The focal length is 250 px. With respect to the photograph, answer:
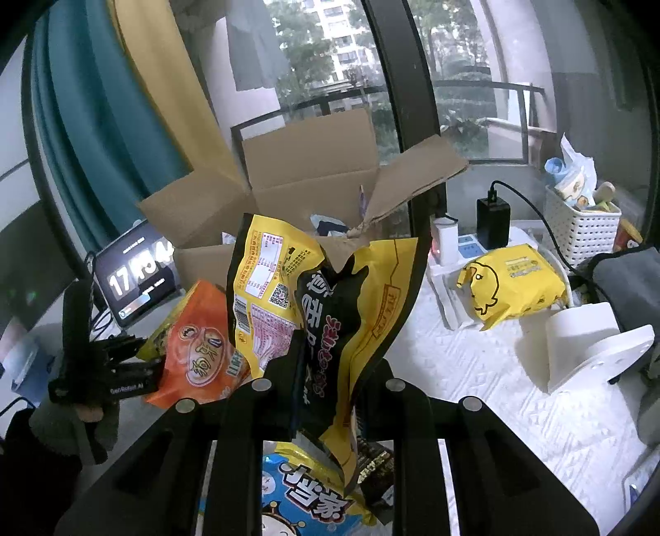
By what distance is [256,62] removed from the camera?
93.7 cm

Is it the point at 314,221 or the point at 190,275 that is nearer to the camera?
the point at 190,275

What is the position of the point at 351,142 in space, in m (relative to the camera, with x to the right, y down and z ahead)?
(0.043, -0.218, 0.394)

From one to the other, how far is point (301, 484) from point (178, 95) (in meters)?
0.573

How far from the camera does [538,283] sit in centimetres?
19.2

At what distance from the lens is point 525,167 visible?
1305mm

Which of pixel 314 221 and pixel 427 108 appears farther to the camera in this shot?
pixel 314 221

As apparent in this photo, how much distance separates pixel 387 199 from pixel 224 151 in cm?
36.0

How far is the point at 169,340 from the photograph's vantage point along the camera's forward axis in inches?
8.84

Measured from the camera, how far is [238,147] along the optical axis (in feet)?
5.552

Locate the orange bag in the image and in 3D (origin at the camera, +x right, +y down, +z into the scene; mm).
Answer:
(198, 346), at (-134, 80, 234)

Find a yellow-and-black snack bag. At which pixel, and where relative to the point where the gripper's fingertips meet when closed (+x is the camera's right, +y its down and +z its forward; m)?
(325,297), offset (-0.001, -0.026, -0.029)

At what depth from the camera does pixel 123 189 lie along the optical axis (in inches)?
15.80

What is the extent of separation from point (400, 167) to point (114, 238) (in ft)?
2.310

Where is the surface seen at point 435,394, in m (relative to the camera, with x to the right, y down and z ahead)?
(0.102, 0.116, 0.201)

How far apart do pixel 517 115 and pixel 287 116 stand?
1803 millimetres

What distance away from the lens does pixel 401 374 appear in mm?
232

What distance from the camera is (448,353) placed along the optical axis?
233mm

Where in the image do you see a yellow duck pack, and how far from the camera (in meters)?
(512, 280), 0.199 meters

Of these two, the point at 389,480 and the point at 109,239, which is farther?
the point at 109,239
